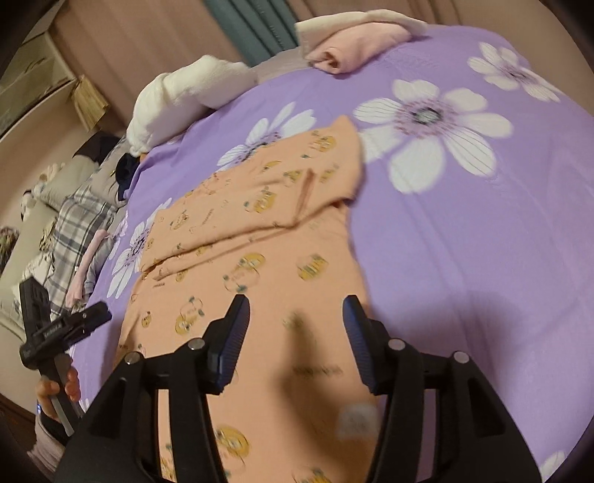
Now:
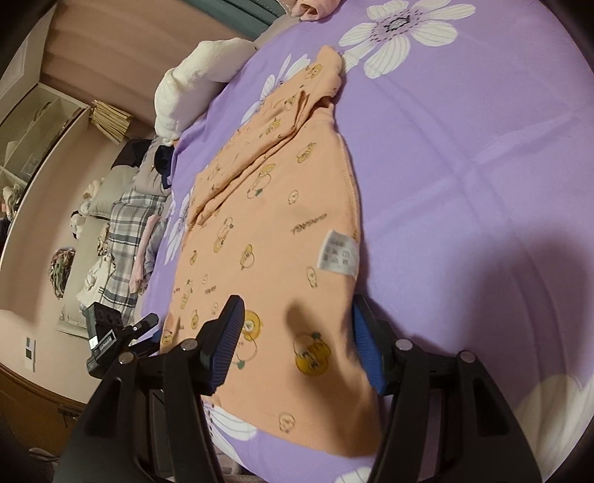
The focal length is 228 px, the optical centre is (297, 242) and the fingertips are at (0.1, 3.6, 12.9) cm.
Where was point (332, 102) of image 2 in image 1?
[348, 205]
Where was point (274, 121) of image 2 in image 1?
[266, 193]
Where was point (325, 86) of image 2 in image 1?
[345, 184]
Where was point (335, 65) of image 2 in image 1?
[357, 154]
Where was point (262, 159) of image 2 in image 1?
[246, 239]
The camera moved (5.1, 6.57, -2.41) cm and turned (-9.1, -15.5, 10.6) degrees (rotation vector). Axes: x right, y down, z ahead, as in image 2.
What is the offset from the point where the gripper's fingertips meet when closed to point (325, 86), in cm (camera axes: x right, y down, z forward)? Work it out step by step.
In image 1: (345, 184)
Lens distortion: significant, but it mostly cancels in the depth
Corrected for the turn = (345, 184) rotated by (9.1, 15.5, -10.6) degrees = (403, 120)
Disparity in x = 403 - 325 = 78 px
Pixels from centre = 403 - 297 = 106 px
Depth = (focal length × move right - pixels from centre × move ahead) / disparity = (228 × 5.1 - 106 × (-2.41)) / 78 = (1162.8 - (-255.46)) / 78 = 1418.26 / 78 = 18.2 cm
Right of the camera ≈ 2.6 cm
Down from the camera ≈ -15.1 cm
Offset = (right, down, depth) - fingertips = (2.6, -15.1, 18.2) - (0.1, 3.6, 12.9) = (2.5, -18.7, 5.3) cm
Between the fingers? no
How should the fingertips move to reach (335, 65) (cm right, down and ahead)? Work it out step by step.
In image 1: (357, 154)
Lens distortion: too large to triangulate
Depth ≈ 20.3 cm
Right of the camera ≈ 4.4 cm
Down from the camera ≈ -20.5 cm
Offset = (right, down, depth) - fingertips = (4.4, -20.5, 20.3) - (0.1, 3.6, 12.9) = (4.3, -24.1, 7.4) cm
Between the fingers? no
